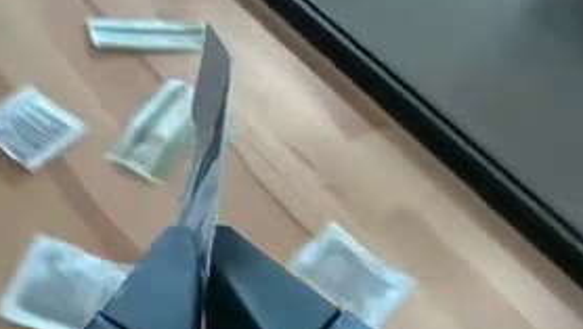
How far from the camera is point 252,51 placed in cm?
50.0

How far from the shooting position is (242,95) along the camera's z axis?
0.46m

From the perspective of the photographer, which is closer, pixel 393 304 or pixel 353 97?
pixel 393 304

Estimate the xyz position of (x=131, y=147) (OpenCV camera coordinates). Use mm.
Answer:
(-95, -10, 395)

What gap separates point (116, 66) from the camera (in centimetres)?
43.9

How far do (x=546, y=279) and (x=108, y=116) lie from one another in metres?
0.28

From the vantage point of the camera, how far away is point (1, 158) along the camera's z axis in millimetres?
356

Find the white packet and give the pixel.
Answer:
(202,218)

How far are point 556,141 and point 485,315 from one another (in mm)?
1891

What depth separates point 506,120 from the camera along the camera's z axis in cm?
217.2

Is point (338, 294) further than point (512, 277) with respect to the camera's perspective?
No

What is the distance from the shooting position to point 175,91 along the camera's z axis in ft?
1.46

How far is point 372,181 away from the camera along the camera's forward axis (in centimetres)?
45.1

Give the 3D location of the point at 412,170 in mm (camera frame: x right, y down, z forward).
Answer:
(75, 4, 470)

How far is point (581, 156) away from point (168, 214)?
6.556 feet

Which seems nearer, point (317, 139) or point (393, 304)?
point (393, 304)

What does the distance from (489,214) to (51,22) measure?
1.031 feet

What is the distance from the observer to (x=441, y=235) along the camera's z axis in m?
0.44
